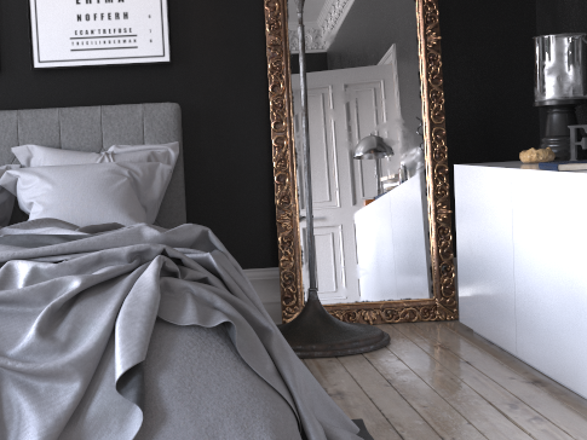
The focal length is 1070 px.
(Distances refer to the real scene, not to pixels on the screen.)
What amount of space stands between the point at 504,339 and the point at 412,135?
1505 millimetres

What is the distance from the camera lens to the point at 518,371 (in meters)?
4.77

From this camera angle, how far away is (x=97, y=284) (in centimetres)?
347

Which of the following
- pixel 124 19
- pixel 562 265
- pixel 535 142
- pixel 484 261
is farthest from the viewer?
pixel 535 142

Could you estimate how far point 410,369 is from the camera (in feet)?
16.1

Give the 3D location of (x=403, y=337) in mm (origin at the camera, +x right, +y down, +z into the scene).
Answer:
(569, 613, 5637)

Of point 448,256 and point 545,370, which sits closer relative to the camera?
point 545,370

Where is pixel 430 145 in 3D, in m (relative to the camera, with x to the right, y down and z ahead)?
(0.76, -0.42, 6.09)

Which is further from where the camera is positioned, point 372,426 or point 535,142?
point 535,142

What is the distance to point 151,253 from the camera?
3.60 meters

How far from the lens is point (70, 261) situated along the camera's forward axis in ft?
11.5

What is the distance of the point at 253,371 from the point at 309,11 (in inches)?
124

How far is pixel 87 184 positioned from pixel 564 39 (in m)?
2.45

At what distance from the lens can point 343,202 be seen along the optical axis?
6055mm

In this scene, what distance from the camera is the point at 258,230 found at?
616cm

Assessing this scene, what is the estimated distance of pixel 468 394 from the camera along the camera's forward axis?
4.39 metres

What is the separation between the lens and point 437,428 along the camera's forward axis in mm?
3904

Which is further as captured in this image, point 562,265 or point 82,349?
point 562,265

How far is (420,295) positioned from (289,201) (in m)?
0.91

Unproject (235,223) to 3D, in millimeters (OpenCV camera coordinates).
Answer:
(-334, 17, 6143)

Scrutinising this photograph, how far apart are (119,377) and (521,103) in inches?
149

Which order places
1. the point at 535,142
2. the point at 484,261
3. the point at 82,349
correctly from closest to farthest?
1. the point at 82,349
2. the point at 484,261
3. the point at 535,142

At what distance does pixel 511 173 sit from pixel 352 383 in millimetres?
1161
